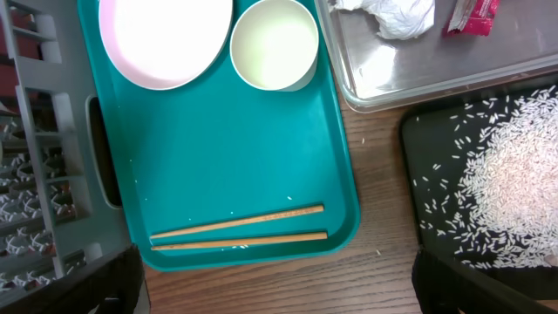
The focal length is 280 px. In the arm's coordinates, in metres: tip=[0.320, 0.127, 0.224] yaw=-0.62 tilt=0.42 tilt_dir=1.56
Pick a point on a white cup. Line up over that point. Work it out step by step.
White cup: at (275, 37)
Going straight down, the gripper lands at: (328, 169)
Offset right in the image ≈ -0.041 m
Offset up in the image ≈ 0.122 m
Image right, in the arm's axes = (cos(yaw), sin(yaw)) = (cos(-0.62), sin(-0.62)) = (0.814, -0.581)
Image up, in the arm's axes = (-sin(yaw), cos(yaw)) = (0.581, 0.814)
Move = offset right × image right + offset up × image up = -0.041 × (0.814, -0.581) + 0.122 × (0.581, 0.814) = (0.038, 0.123) m
Target = tip + move = (0.320, 0.127) + (0.038, 0.123) = (0.358, 0.250) m
Length of the move = √(0.038² + 0.123²) = 0.129 m
Already lined up (within 0.02 m)? 0.129 ≥ 0.02, so no
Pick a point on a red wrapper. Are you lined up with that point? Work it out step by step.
Red wrapper: at (472, 21)
Going straight down, the gripper lands at: (328, 169)
Offset right in the image ≈ 0.116 m
Offset up in the image ≈ 0.133 m
Image right, in the arm's axes = (cos(yaw), sin(yaw)) = (cos(-0.62), sin(-0.62)) = (0.814, -0.581)
Image up, in the arm's axes = (-sin(yaw), cos(yaw)) = (0.581, 0.814)
Move = offset right × image right + offset up × image up = 0.116 × (0.814, -0.581) + 0.133 × (0.581, 0.814) = (0.172, 0.041) m
Target = tip + move = (0.320, 0.127) + (0.172, 0.041) = (0.492, 0.168) m
Length of the move = √(0.172² + 0.041²) = 0.177 m
Lined up (within 0.02 m)? 0.177 ≥ 0.02, so no
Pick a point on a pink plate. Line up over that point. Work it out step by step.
Pink plate: at (163, 35)
Going straight down, the gripper lands at: (328, 169)
Offset right in the image ≈ -0.208 m
Offset up in the image ≈ 0.161 m
Image right, in the arm's axes = (cos(yaw), sin(yaw)) = (cos(-0.62), sin(-0.62)) = (0.814, -0.581)
Image up, in the arm's axes = (-sin(yaw), cos(yaw)) = (0.581, 0.814)
Move = offset right × image right + offset up × image up = -0.208 × (0.814, -0.581) + 0.161 × (0.581, 0.814) = (-0.076, 0.252) m
Target = tip + move = (0.320, 0.127) + (-0.076, 0.252) = (0.244, 0.379) m
Length of the move = √((-0.076)² + 0.252²) = 0.263 m
Already lined up (within 0.02 m)? 0.263 ≥ 0.02, so no
